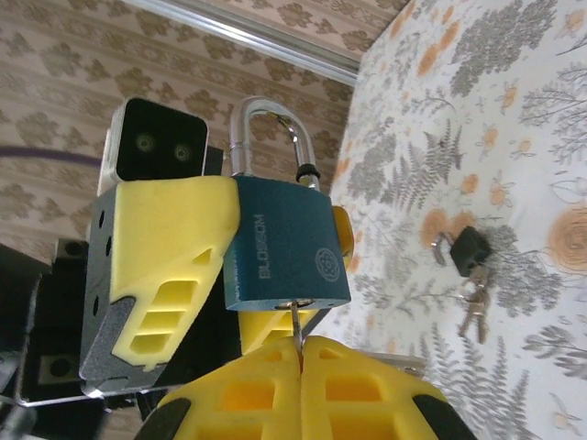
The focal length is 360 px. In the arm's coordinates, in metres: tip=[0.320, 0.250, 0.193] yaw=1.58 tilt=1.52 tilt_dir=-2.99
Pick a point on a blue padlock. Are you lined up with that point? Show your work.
Blue padlock: at (285, 248)
Spot straight below the gripper: right of the image
Gap right in the image ≈ 0.020 m (as if seen from straight overhead; perspective puts the point's pixel left of the landing spot)
Gap up in the image ≈ 0.015 m
Image right, in the arm's axes = (cos(yaw), sin(yaw)) = (cos(1.58), sin(1.58)) = (-0.009, 1.000)
Image up, in the arm's axes = (-sin(yaw), cos(yaw)) = (-1.000, -0.009)
Move = gap right * image right + gap up * image up = 0.020 * (-0.009, 1.000) + 0.015 * (-1.000, -0.009) = (-0.015, 0.020) m
Goal = tip + move = (0.320, 0.250) + (-0.015, 0.020) = (0.305, 0.270) m
Length of the move = sqrt((-0.015)^2 + 0.020^2) = 0.025 m
Lined up (within 0.02 m)? 0.025 >= 0.02, so no
